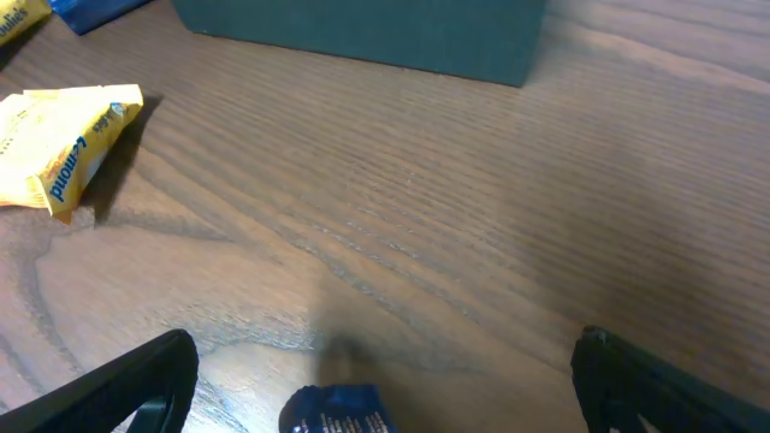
Q: Moving the small blue packet @ (338, 408) so it sits at the yellow packet @ (63, 125): farther from the camera, or closer to the camera?
A: farther
Q: To bring the small blue packet @ (338, 408) over to the yellow packet @ (63, 125), does the robot need to move it down or up in the image?
A: up
Q: In this image, would the yellow packet @ (63, 125) be right or left of the small blue packet @ (338, 408)?
A: left
